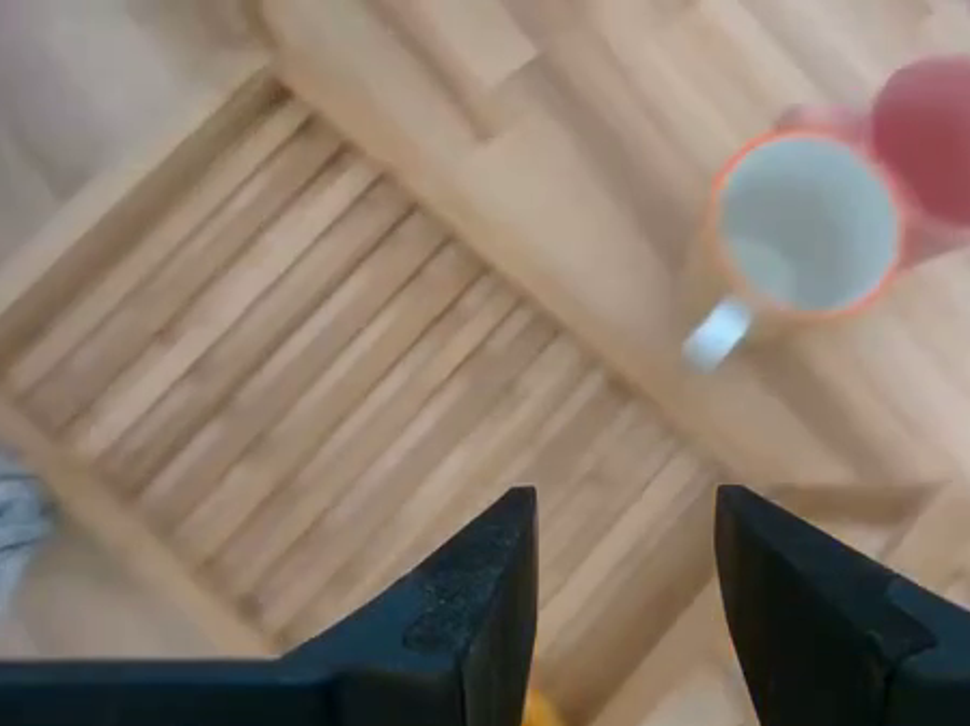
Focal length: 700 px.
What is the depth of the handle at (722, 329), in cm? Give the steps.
True size ~ 3.3 cm
Edges: (693, 362), (745, 305)
Size in the image = sqrt((745 - 693)**2 + (362 - 305)**2) = 77 px
Depth = focal length * true size / size in the image = 700 * 3.3 / 77 = 30.0 cm
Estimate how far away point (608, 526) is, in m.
0.376
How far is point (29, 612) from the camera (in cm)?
35.9
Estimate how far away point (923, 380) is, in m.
0.399
